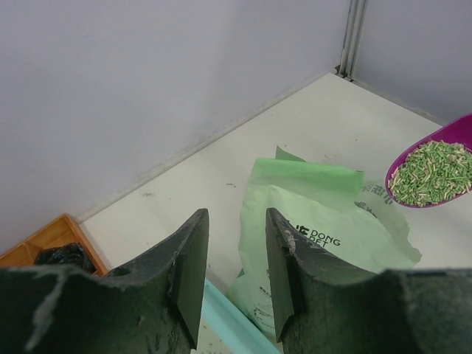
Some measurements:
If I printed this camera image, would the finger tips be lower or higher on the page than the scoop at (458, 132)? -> Lower
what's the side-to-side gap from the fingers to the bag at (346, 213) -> 11.1 centimetres to the right
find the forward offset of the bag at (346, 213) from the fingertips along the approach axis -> 7.5 centimetres
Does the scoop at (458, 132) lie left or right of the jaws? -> Right
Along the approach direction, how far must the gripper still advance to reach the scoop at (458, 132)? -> 11.7 centimetres
